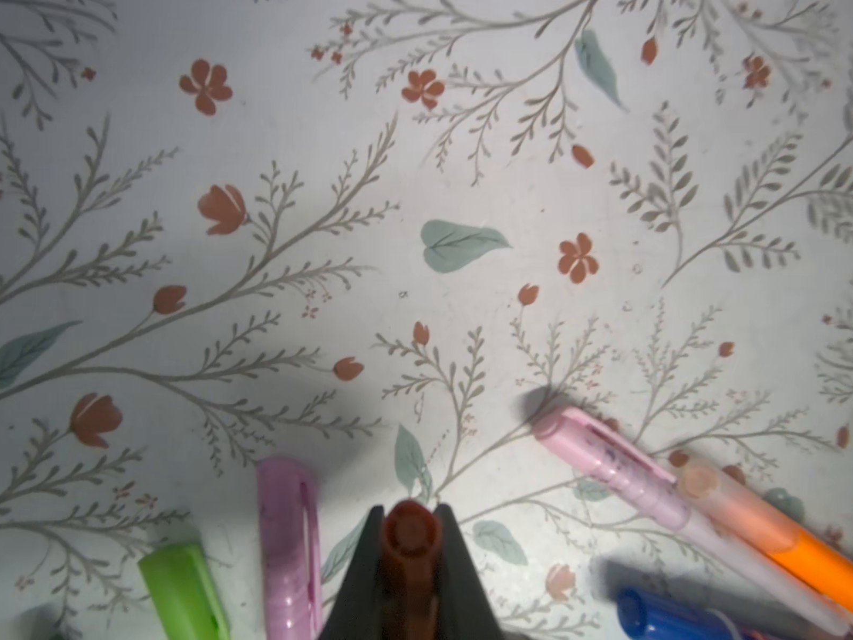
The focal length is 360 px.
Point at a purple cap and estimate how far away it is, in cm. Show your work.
Location: (288, 549)
Endpoints: (261, 550), (320, 546)
Apparent span = sqrt((320 - 261)^2 + (550 - 546)^2) = 59 px
True span: about 1.9 cm
Depth = focal length * true span / apparent span = 360 * 1.9 / 59 = 11.6 cm
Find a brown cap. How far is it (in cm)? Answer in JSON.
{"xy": [410, 540], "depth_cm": 7.5}
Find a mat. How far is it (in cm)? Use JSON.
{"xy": [449, 138], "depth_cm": 13.0}
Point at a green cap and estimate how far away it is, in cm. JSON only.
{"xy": [183, 593], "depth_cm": 10.7}
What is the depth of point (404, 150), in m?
0.128
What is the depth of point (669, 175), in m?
0.140
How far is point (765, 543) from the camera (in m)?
0.127
